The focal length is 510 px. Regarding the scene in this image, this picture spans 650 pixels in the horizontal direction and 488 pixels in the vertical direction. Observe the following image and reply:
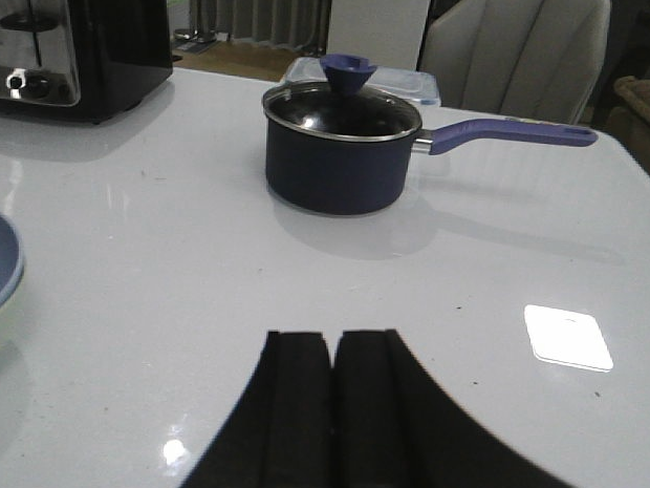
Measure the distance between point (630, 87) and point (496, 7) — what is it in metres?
0.538

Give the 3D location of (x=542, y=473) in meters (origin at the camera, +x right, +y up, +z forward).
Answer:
(0.030, -0.031, 0.072)

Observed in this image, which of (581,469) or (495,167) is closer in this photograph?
(581,469)

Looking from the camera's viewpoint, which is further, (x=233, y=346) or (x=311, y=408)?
(x=233, y=346)

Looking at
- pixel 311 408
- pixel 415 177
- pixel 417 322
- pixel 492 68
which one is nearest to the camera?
pixel 311 408

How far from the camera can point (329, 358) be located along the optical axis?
0.344 ft

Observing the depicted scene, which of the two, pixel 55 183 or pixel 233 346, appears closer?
pixel 233 346

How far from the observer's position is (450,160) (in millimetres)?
699

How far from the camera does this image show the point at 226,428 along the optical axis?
0.272 feet

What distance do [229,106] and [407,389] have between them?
74.0 cm

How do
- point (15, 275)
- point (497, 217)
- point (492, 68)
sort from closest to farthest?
point (15, 275), point (497, 217), point (492, 68)

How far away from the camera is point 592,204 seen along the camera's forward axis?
0.634m

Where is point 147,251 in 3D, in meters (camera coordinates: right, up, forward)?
(-0.156, -0.006, 0.454)

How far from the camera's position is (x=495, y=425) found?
0.341 metres

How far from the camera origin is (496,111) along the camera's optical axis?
5.218 feet

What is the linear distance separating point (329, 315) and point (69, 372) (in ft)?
0.608

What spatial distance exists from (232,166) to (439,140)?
0.242 metres

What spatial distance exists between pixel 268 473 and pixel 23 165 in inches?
23.13

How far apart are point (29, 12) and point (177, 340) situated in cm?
45.3

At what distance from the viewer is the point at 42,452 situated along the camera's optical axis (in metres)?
0.291

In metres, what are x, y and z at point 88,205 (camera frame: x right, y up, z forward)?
(-0.231, 0.038, 0.505)

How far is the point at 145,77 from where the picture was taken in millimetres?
730

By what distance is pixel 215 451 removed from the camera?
0.255 feet
